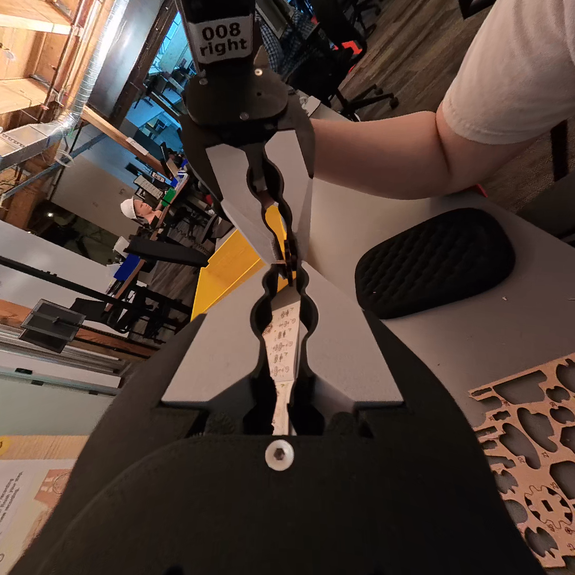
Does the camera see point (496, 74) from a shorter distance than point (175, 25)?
Yes.

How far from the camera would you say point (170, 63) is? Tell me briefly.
497 centimeters, roughly.

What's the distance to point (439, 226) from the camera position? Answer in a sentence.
It's roughly 32 centimeters from the lens.

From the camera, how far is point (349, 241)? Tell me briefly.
Close to 46 centimeters.

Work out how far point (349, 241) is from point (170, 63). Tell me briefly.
Straight line: 687 centimeters.

